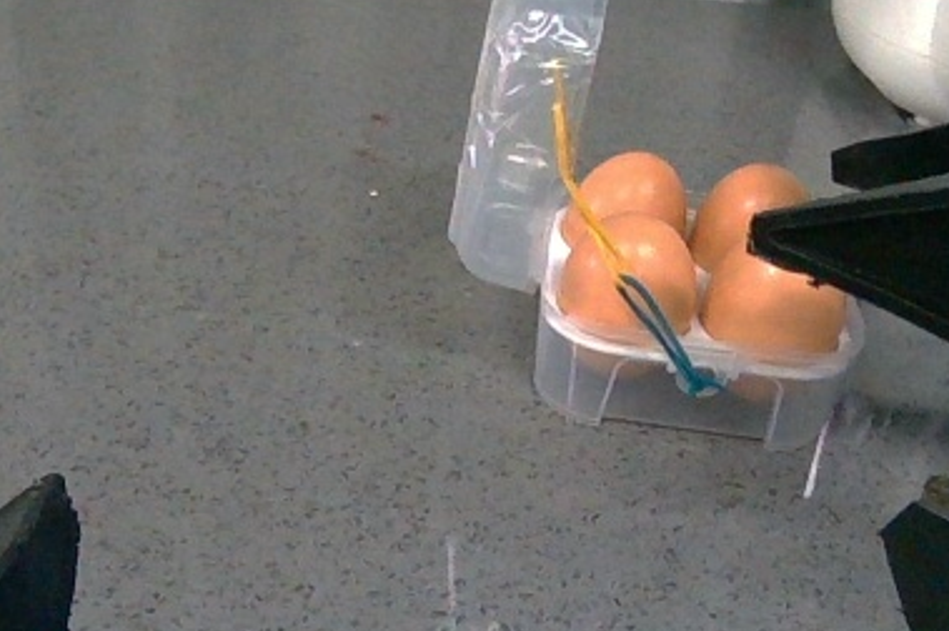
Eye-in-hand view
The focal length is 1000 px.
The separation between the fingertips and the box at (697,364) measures 20.8 cm.
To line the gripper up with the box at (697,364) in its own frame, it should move 8.1 cm to the right and 9.3 cm down.
